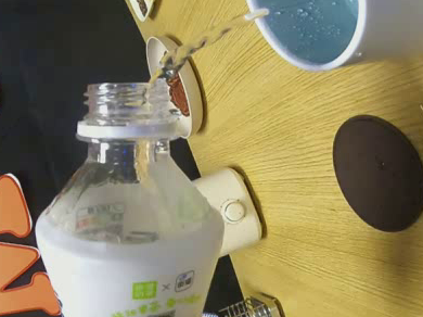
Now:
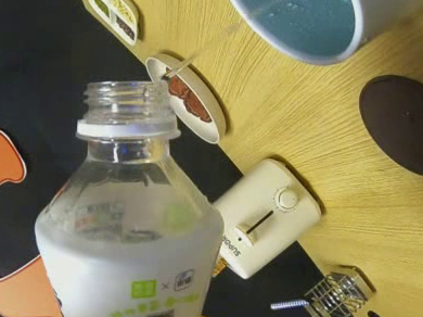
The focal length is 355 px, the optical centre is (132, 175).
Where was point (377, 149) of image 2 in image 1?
[337, 188]
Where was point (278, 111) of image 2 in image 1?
[254, 123]
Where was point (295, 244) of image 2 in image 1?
[226, 259]
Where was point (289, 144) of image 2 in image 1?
[253, 160]
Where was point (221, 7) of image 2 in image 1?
[237, 3]
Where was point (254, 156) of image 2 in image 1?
[217, 162]
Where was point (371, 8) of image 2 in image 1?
[377, 29]
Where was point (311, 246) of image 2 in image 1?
[241, 266]
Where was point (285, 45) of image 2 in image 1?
[278, 46]
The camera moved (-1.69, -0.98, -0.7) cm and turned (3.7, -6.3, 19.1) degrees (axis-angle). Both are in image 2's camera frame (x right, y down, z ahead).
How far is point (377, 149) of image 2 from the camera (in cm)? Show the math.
Match in image 1: (337, 188)
Lens distortion: too large to triangulate
Depth by eye ≈ 29.0 cm
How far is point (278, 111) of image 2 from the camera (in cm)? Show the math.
Match in image 1: (254, 123)
Lens distortion: too large to triangulate
Depth by eye ≈ 42.3 cm
